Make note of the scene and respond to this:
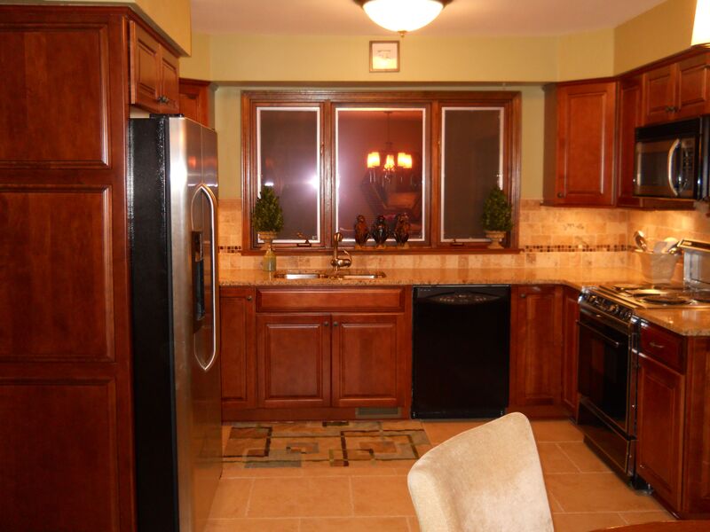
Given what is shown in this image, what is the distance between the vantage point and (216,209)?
137 inches

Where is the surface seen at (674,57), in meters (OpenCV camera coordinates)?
(1.72, -1.13, 4.19)

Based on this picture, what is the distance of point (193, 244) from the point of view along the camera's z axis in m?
3.20

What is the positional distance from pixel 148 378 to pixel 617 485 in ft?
8.04

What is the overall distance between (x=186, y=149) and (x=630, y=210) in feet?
11.7

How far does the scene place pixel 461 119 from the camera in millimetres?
5527

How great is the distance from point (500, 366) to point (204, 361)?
227 cm

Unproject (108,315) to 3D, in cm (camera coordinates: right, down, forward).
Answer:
(-99, 20, 312)

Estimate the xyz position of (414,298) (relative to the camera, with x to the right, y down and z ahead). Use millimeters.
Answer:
(375, 206, 4941)

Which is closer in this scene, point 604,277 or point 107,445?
point 107,445

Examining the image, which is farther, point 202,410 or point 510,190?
point 510,190

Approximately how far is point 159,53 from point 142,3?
46cm

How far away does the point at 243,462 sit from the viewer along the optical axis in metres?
4.34

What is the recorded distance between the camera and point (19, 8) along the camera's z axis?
3.01 m

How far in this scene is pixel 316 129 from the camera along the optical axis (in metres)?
5.47

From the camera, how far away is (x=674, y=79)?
166 inches

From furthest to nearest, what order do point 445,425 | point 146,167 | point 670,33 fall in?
point 445,425
point 670,33
point 146,167

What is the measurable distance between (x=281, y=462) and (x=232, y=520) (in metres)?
0.74

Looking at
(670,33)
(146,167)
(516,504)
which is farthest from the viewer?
(670,33)

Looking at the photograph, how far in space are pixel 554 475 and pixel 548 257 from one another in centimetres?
188

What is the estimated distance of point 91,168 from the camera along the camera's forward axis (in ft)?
10.1

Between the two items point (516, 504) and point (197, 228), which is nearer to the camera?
point (516, 504)

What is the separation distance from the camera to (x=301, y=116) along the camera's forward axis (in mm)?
5461
